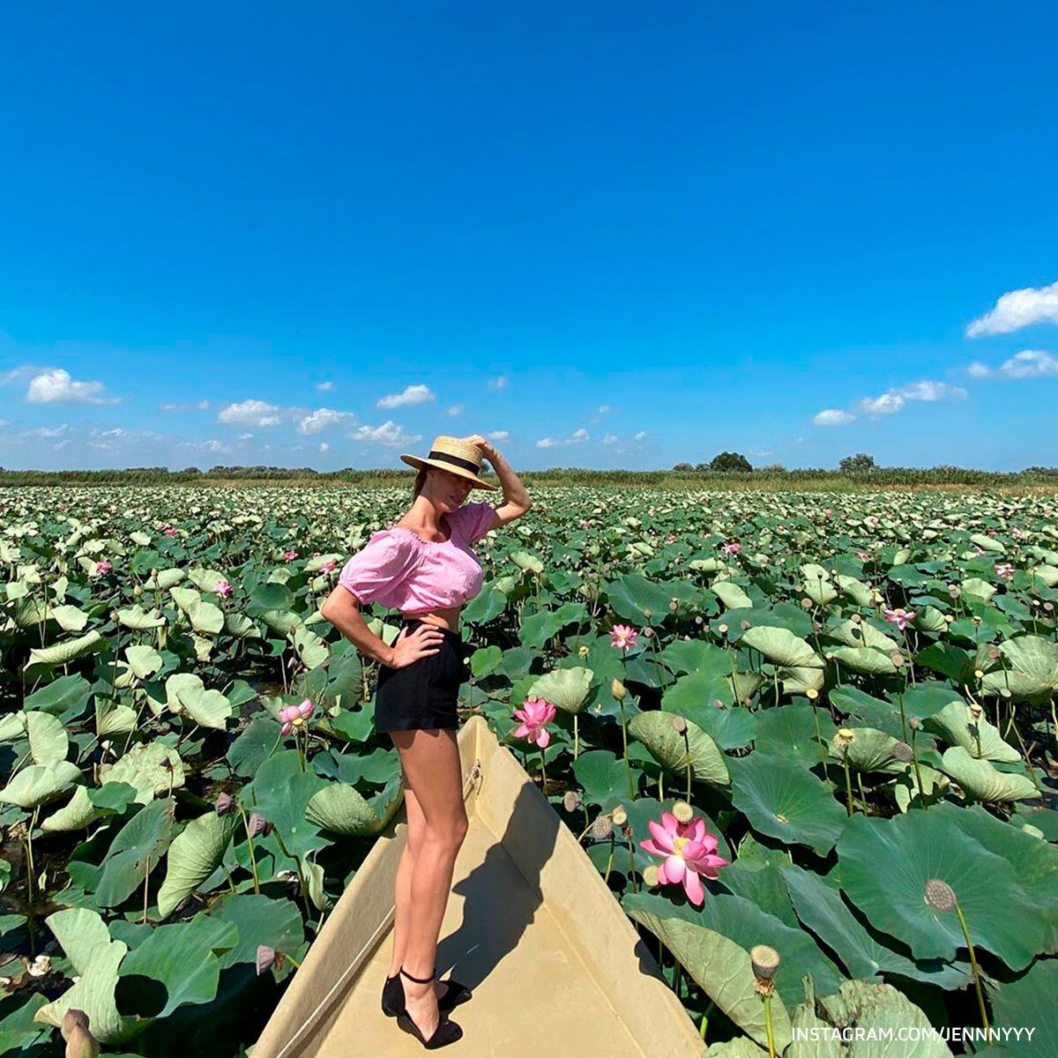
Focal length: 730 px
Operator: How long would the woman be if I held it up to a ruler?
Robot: 170 cm
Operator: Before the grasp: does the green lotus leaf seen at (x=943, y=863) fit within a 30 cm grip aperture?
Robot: No
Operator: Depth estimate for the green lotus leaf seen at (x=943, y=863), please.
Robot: 204 cm
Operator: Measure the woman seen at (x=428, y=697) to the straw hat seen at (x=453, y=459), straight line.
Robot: 69 cm
